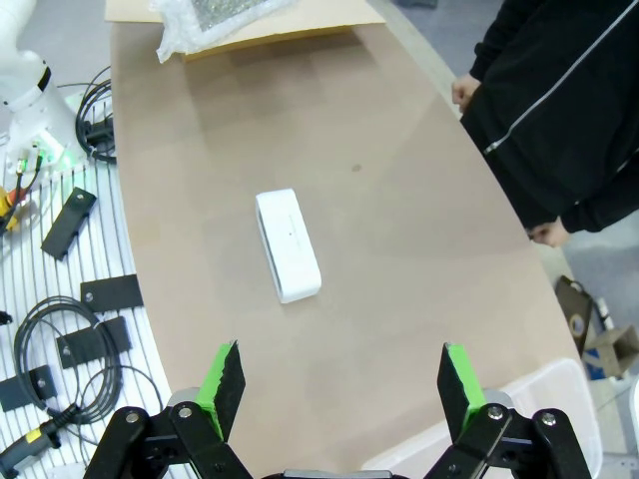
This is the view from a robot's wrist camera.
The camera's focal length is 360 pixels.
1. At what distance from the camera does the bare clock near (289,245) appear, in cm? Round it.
42
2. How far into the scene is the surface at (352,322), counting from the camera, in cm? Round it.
47
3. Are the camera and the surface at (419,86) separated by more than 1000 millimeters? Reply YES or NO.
NO.
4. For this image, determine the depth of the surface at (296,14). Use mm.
518
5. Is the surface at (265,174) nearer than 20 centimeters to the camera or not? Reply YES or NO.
NO.
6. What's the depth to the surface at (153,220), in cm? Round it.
48
